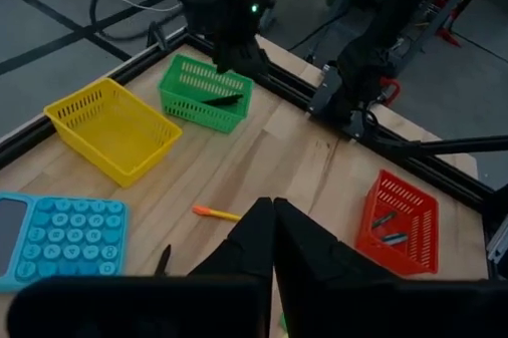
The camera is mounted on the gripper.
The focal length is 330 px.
the blue calculator alignment move from the tool axis (centimetres):
left by 23.6, down by 14.5
the yellow pencil side-to-side offset relative to the gripper (centimetres):
left by 7.6
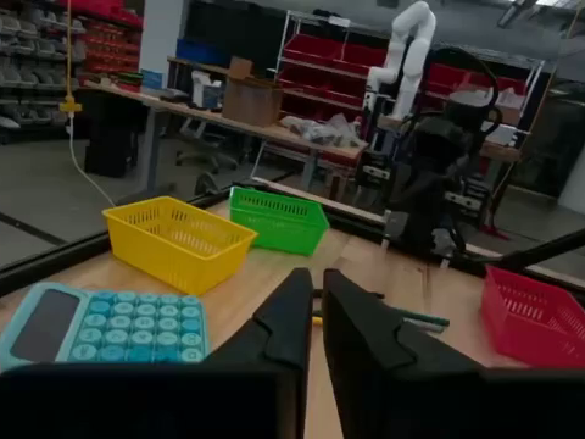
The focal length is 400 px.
the blue calculator alignment move from the tool axis (centimetres):
left by 18.2, down by 13.0
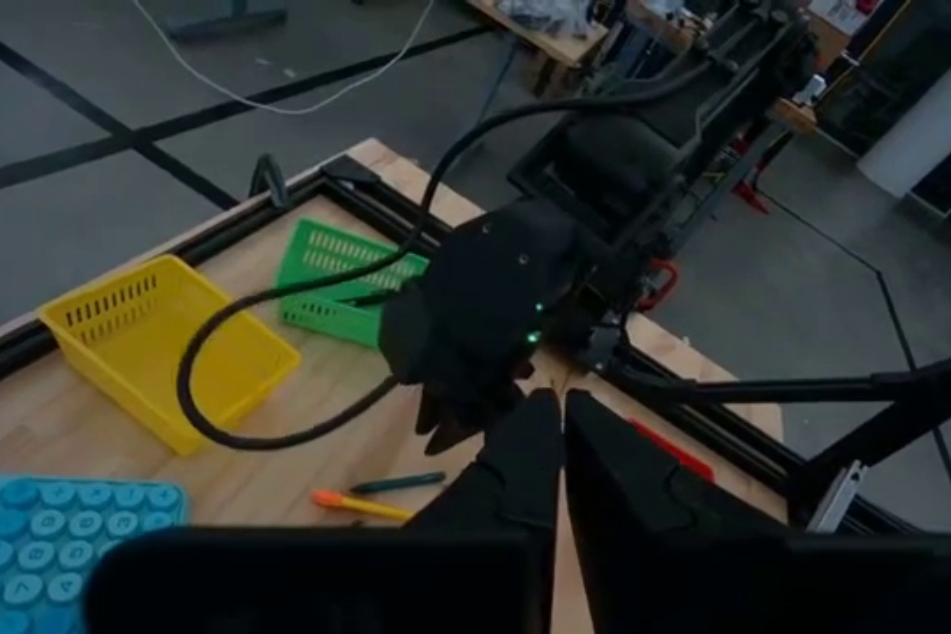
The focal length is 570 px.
the yellow pencil alignment move from the tool axis (centimetres):
left by 16.4, down by 23.5
